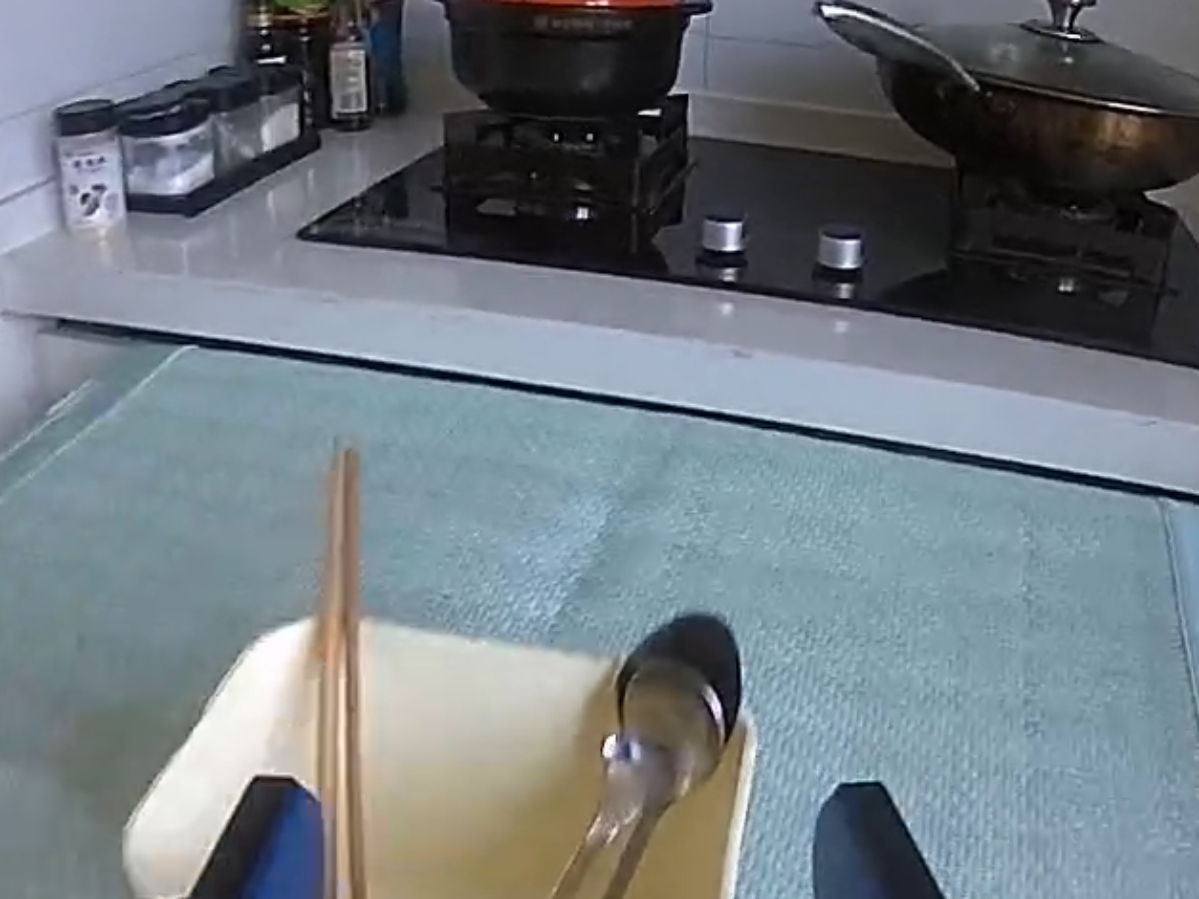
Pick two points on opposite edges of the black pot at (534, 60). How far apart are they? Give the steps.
True size ≈ 19.7 cm
Opposite edges: (451, 47), (680, 59)
Size in pixels = √((680 − 451)² + (59 − 47)²) = 229 px
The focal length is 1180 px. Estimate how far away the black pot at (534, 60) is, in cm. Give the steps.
Distance = focal length × true size / size in pixels = 1180 × 19.7 / 229 = 101.5 cm
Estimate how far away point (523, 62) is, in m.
0.935
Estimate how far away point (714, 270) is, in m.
0.846
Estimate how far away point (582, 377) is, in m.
0.780
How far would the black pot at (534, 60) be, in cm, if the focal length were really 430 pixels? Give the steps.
Distance = focal length × true size / size in pixels = 430 × 19.7 / 229 = 37.0 cm
